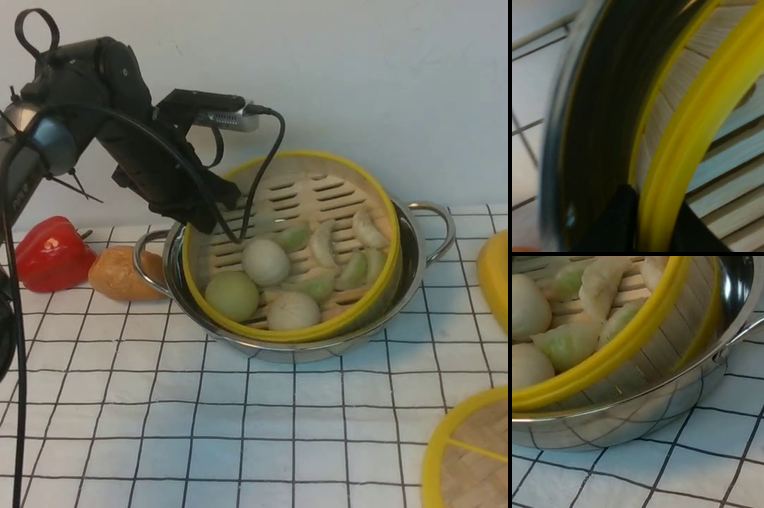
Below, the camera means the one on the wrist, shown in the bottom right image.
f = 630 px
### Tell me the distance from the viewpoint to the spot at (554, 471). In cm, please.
45.8 cm

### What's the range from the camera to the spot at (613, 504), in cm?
42.2 cm

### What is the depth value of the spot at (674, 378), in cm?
40.8 cm

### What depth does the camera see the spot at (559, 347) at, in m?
0.454 m

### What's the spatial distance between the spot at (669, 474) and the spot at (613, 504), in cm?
4.3 cm

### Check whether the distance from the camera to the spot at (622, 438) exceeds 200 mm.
Yes

